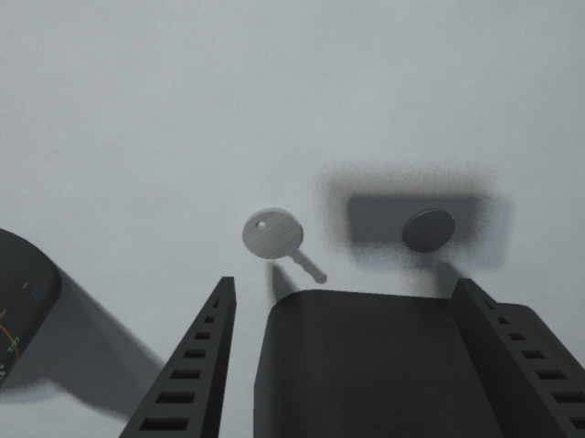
From the camera's point of view, how much farther is the key at (x=278, y=239) than the spot at pixel (x=488, y=82)?
=> Depth difference is 2.5 cm.
The bin at (x=375, y=369) or the spot at pixel (x=396, y=270): which one is nearer the camera?
=> The bin at (x=375, y=369) is closer.
Camera distance of the coin at (x=428, y=230)?
=> Close to 14.7 cm.
how far away is the spot at pixel (x=510, y=191) from the camera in this shot
=> Roughly 14.1 cm.
i need the depth for the spot at pixel (x=185, y=235)
=> 14.1 cm.
